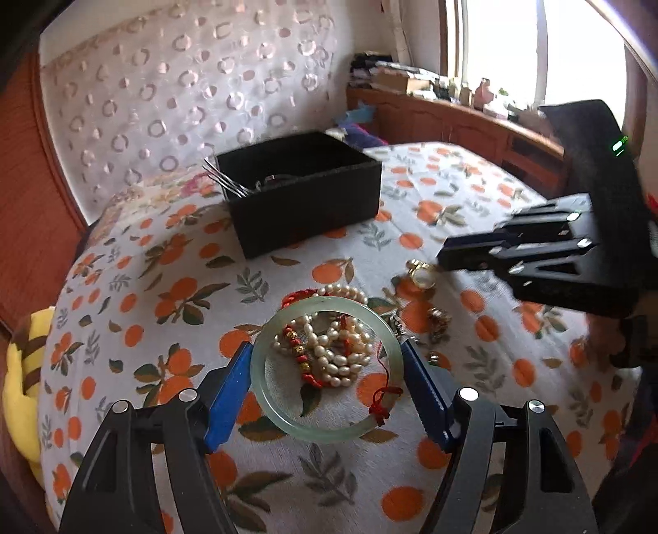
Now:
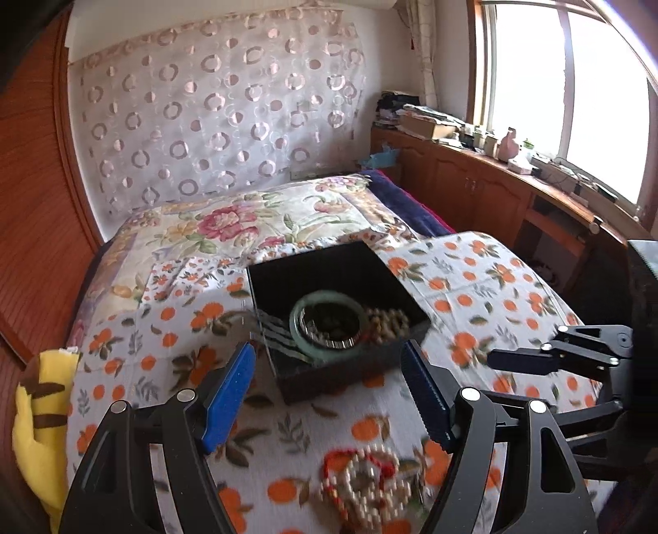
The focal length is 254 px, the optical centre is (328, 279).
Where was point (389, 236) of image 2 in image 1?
hidden
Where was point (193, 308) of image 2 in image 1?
[169, 213]
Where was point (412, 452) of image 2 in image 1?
[382, 293]
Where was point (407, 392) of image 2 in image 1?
[372, 241]
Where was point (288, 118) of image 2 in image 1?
[262, 86]
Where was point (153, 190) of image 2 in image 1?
[134, 171]
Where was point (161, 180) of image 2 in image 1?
[141, 160]
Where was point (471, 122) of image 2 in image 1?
[445, 75]
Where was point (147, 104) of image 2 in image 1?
[122, 89]
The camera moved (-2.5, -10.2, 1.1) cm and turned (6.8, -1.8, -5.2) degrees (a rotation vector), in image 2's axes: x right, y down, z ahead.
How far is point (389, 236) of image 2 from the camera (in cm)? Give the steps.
Match in image 1: hidden, so can't triangulate
Depth by eye ≈ 75.7 cm
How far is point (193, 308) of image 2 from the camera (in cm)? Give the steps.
Match in image 1: (169, 213)
Lens distortion: too large to triangulate
Depth by eye ≈ 27.0 cm
